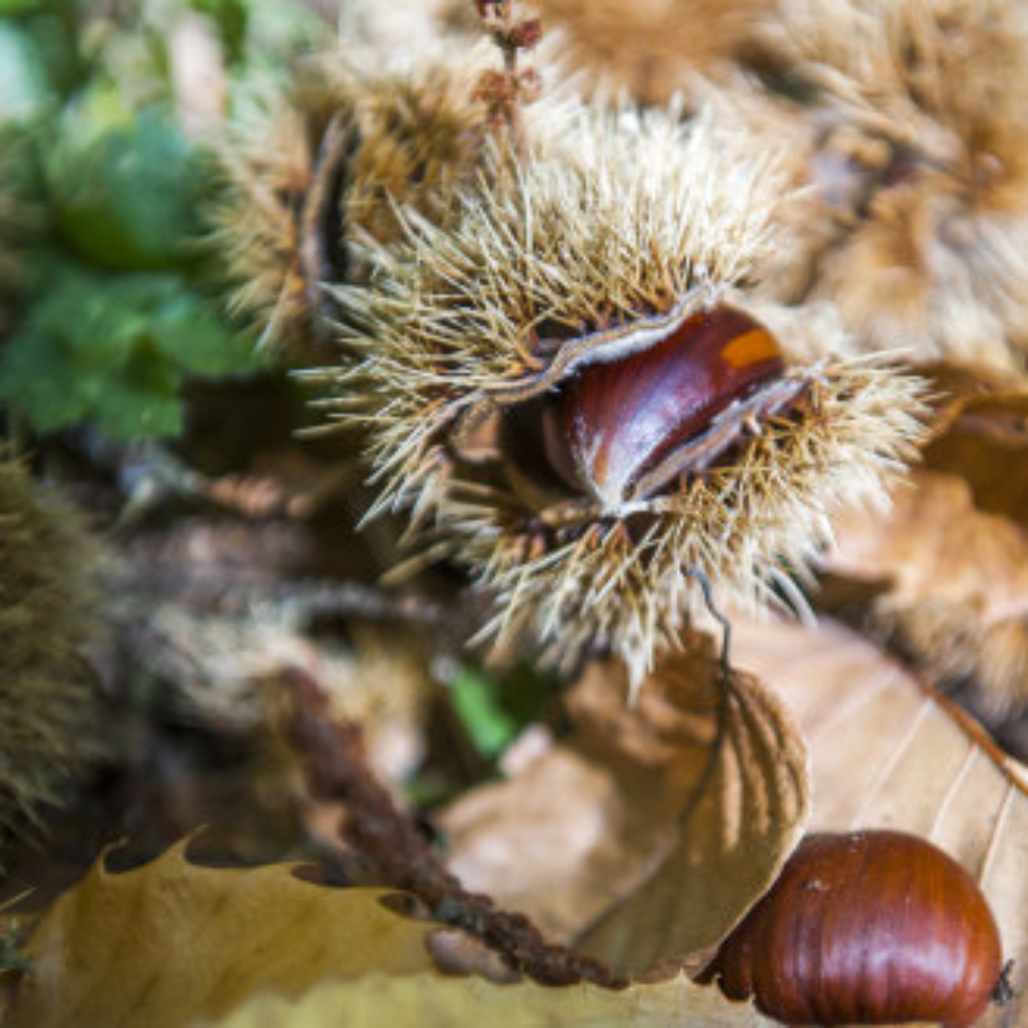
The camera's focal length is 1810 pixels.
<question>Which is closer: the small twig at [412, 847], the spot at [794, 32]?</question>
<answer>the small twig at [412, 847]</answer>
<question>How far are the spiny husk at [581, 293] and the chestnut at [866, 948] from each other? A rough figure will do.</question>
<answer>about 76mm</answer>
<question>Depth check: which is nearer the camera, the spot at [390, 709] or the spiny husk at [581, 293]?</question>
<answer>the spiny husk at [581, 293]</answer>
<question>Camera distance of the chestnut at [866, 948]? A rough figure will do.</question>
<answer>about 190mm</answer>
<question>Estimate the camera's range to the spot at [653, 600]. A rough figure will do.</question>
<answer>about 200mm</answer>
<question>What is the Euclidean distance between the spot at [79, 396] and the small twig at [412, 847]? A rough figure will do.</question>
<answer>about 70mm</answer>
